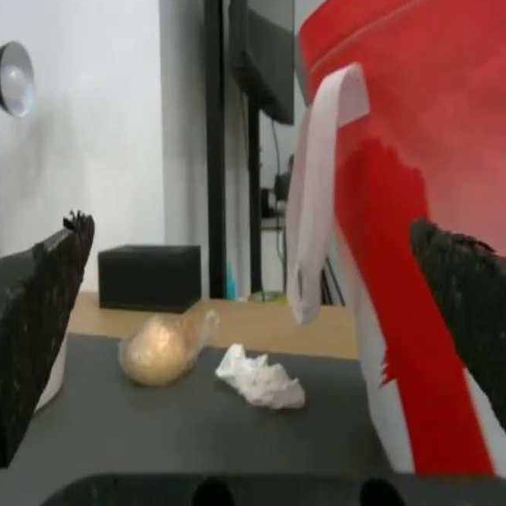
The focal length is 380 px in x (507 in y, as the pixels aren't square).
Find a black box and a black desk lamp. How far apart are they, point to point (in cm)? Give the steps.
Black box: pixel (156, 277), depth ≈ 78.4 cm
Black desk lamp: pixel (5, 78), depth ≈ 81.4 cm
Offset in the image plane ≈ 46.7 cm
Depth offset = 81.4 - 78.4 = 3.0 cm
Straight-line distance = √(offset in the image plane² + depth offset²) = √(46.7² + 3.0²) = 46.8 cm
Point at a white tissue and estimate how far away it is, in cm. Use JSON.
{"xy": [267, 385], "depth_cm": 43.5}
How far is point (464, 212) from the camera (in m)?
0.176
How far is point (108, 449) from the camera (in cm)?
37.1
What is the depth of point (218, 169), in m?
1.003
